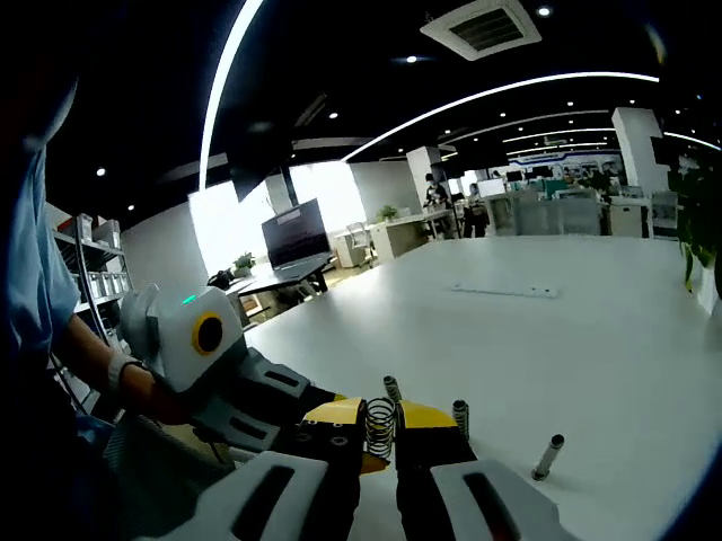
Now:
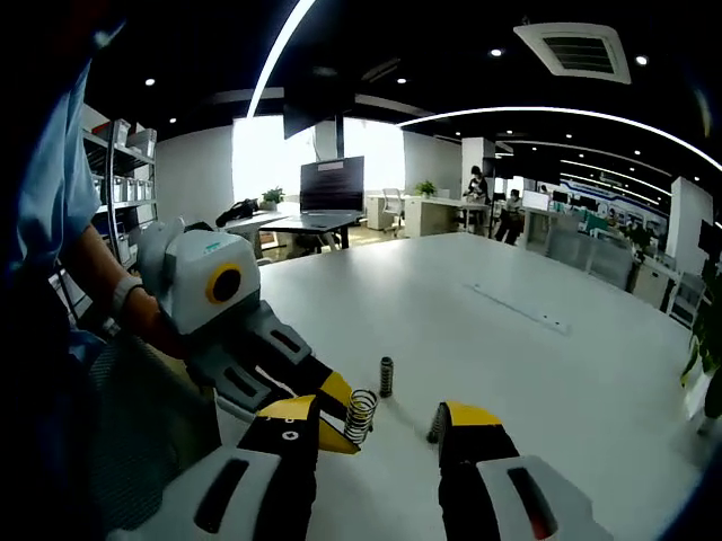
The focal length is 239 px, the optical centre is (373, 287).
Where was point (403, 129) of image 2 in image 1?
[348, 162]
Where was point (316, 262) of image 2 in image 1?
[300, 310]
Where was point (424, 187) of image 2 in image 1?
[385, 212]
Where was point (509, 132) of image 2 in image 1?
[447, 132]
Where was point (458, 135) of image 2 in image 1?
[401, 152]
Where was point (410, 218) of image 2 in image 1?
[379, 246]
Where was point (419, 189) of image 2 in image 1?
[380, 216]
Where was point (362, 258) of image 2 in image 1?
[343, 294]
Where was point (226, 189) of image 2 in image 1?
[198, 266]
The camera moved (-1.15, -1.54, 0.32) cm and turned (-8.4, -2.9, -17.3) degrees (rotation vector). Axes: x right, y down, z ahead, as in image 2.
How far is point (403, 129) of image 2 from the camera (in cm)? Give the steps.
In image 1: (348, 162)
Lens distortion: too large to triangulate
Depth: about 451.4 cm
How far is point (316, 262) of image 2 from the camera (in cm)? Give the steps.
In image 1: (300, 310)
Lens distortion: small
With the camera's turn undone = (300, 310) rotated by (8.4, 2.9, 17.3) degrees = (314, 255)
Shift in y = 255 - 262 = -7 px, too small to triangulate
Depth: about 74.0 cm
